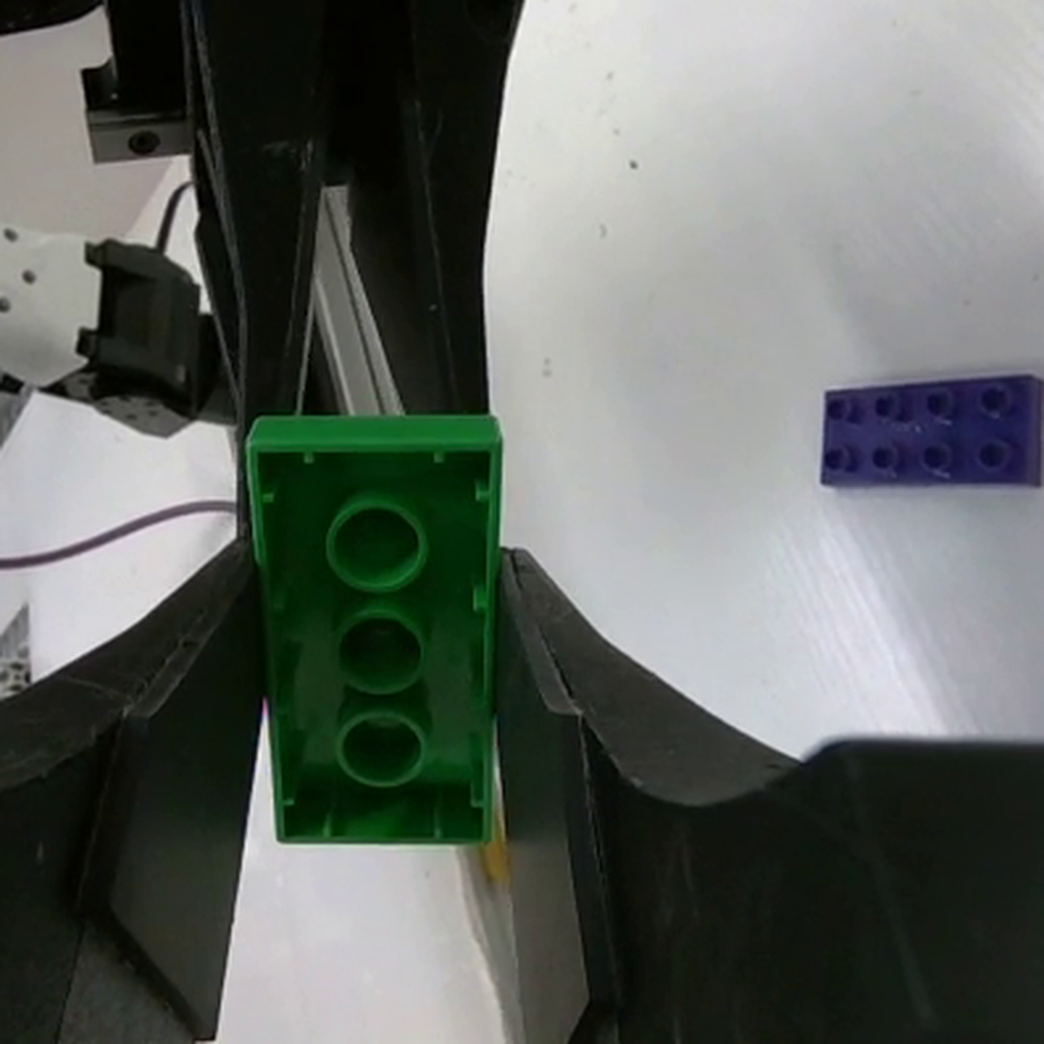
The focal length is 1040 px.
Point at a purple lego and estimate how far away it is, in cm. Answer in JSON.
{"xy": [929, 429], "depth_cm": 30.4}
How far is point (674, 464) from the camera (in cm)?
39.0
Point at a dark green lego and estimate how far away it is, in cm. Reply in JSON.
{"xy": [374, 506], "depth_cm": 12.7}
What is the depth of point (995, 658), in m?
0.289
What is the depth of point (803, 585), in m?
0.339
